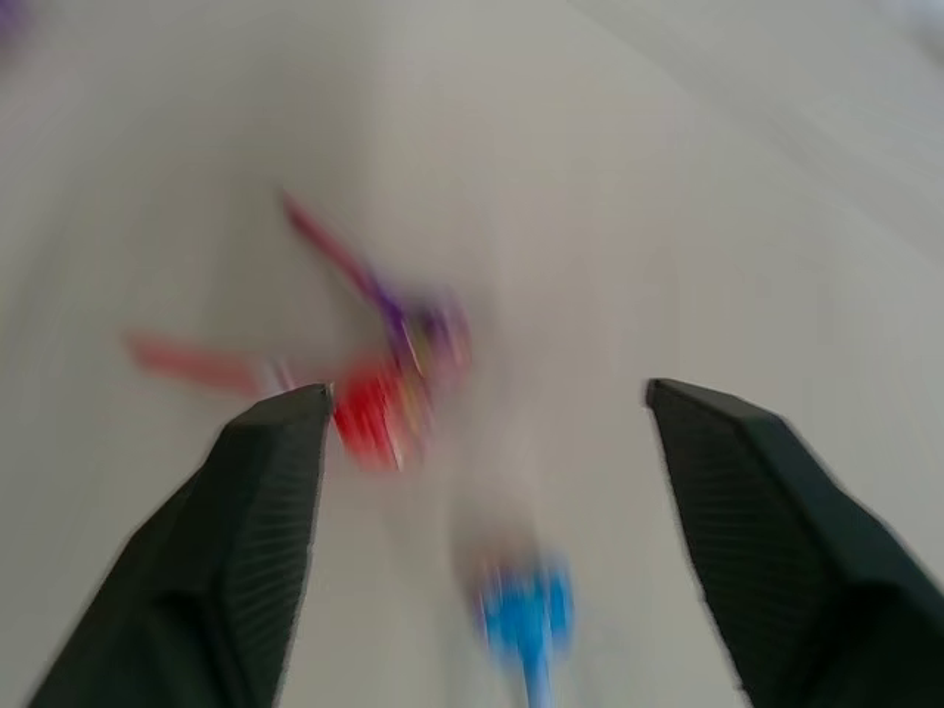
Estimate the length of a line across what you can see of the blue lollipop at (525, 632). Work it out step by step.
Physical span: about 2.2 cm
Endpoints: (483, 632), (571, 632)
Span in the image = 571 - 483 = 88 px
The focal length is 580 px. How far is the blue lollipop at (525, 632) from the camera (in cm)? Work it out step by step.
Depth = focal length * physical span / span in the image = 580 * 2.2 / 88 = 14.5 cm
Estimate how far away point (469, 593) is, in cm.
14.7
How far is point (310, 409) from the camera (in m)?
0.09
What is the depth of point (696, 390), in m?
0.09
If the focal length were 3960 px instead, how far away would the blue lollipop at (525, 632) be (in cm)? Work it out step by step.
Depth = focal length * physical span / span in the image = 3960 * 2.2 / 88 = 99.0 cm
